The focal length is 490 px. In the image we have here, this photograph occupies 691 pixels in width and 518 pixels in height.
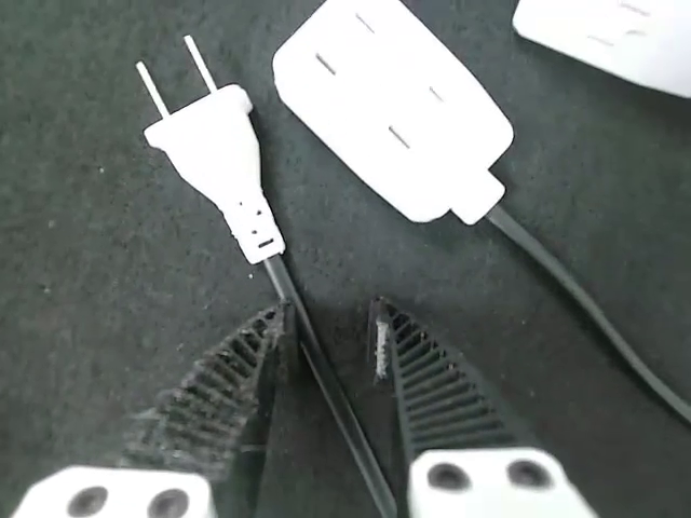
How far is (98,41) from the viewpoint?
0.395 ft

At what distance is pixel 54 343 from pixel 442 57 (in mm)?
114

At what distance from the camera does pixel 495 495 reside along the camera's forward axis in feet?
0.25

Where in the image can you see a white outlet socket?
[394, 108]

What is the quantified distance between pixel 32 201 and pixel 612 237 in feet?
0.47

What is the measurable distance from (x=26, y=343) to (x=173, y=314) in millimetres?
37

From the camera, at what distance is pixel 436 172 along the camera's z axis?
0.11m

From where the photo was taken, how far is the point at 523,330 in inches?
4.70

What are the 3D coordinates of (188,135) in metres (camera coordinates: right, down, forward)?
(-0.038, -0.029, 0.112)

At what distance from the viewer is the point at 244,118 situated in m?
0.12

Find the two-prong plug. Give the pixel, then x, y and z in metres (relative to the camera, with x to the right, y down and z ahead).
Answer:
[211,152], at (-0.034, -0.025, 0.113)

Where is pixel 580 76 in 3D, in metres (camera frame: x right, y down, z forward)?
(0.055, -0.045, 0.120)

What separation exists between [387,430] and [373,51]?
0.09m

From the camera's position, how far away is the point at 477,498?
7.4cm

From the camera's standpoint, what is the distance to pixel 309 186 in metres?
0.12

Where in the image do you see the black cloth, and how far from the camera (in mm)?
(86, 270), 121 mm

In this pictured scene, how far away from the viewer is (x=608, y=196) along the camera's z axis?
118 mm
